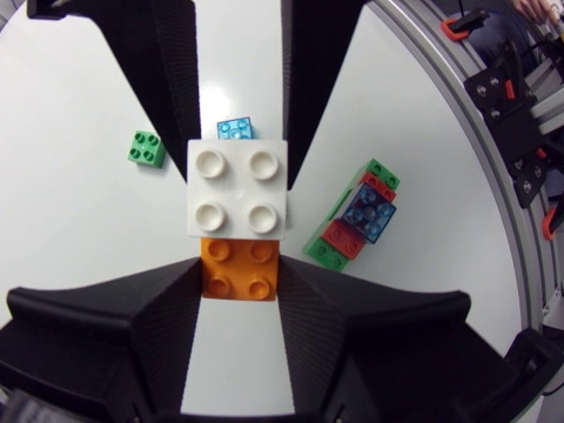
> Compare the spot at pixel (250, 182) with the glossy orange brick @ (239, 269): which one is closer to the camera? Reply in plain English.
The spot at pixel (250, 182), it seems.
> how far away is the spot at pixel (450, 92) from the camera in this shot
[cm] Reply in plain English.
The depth is 24.4cm.
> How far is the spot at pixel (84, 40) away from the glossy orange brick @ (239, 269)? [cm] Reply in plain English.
About 41.8cm, straight-line.
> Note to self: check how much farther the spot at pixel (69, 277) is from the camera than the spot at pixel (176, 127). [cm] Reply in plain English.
The spot at pixel (69, 277) is 15.5cm farther back.
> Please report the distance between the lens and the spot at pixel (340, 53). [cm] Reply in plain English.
6.1cm.
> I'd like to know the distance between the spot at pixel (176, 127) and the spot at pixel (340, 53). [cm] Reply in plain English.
They're about 5.3cm apart.
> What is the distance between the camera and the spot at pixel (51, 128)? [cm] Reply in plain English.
About 24.2cm.
